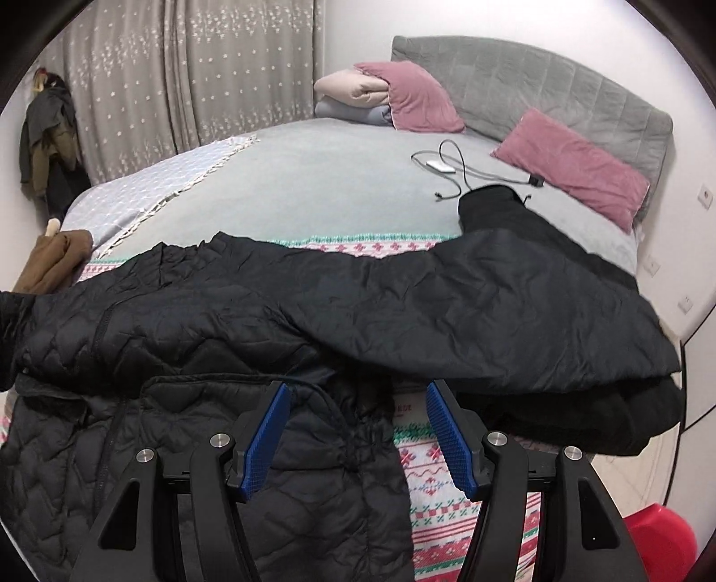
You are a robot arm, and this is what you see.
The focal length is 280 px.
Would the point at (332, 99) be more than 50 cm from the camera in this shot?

yep

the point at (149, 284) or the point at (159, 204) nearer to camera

The nearer one is the point at (149, 284).

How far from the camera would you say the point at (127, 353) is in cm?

It's about 19.3 cm away.

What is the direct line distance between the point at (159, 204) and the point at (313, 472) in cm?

The distance is about 77.1 cm.

